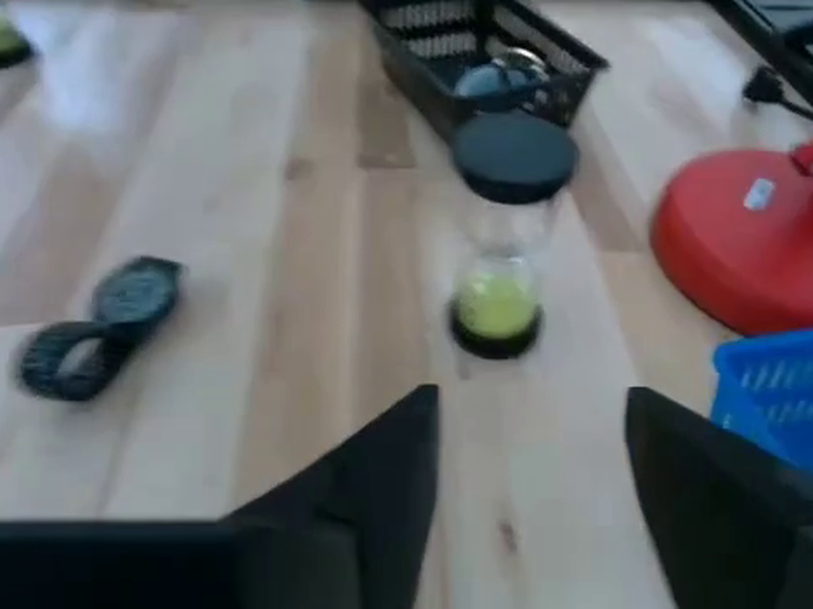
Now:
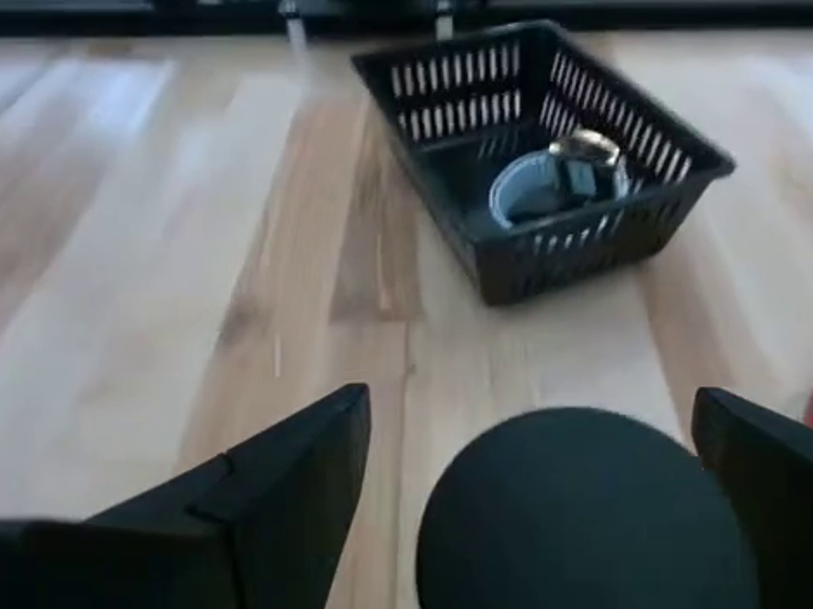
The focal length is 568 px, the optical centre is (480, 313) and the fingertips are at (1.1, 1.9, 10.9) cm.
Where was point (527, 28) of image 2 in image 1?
out of view
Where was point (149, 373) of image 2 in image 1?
[240, 193]
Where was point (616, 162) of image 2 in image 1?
[539, 67]
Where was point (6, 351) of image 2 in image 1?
[139, 181]
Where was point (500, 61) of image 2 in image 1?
[457, 9]
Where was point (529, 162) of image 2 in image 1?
[483, 70]
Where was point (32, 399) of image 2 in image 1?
[167, 206]
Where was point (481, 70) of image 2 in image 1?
[445, 14]
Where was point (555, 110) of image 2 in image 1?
[497, 44]
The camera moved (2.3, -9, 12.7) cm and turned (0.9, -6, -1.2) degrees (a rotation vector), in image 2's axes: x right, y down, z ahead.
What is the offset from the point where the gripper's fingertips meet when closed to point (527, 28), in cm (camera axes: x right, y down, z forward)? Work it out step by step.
Same point in image 1: out of view, so can't triangulate
Depth ≈ 30.2 cm
Right of the camera = (x - centre x) * depth / focal length = (527 - 480) * 30.2 / 568 = 2.5 cm
Down from the camera = (y - centre y) * depth / focal length = (28 - 313) * 30.2 / 568 = -15.2 cm
Offset = (right, down, depth) - fingertips = (2.5, -15.2, 30.2) - (1.1, 1.9, 10.9) = (1.4, -17.1, 19.3) cm
Between the fingers? no
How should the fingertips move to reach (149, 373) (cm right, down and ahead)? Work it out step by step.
Same point in image 1: (240, 193)
Lens distortion: small
Corrected for the turn = (240, 193) rotated by (-0.9, 6, 1.2) degrees = (310, 202)
Shift in y = 202 - 373 = -171 px
Pixels from centre = 202 - 313 = -111 px
Depth = (focal length * move down - pixels from centre * move ahead) / shift = (568 * (-9) - (-111) * 12.7) / (-171) = (-5112 - (-1409.7)) / (-171) = -3702.3 / (-171) = 21.7 cm
Right of the camera = (x - centre x) * depth / focal length = (149 - 480) * 21.7 / 568 = -12.6 cm
Down from the camera = (y - centre y) * depth / focal length = (373 - 313) * 21.7 / 568 = 2.3 cm
Offset = (right, down, depth) - fingertips = (-12.6, 2.3, 21.7) - (1.1, 1.9, 10.9) = (-13.7, 0.4, 10.8) cm
Between the fingers? no
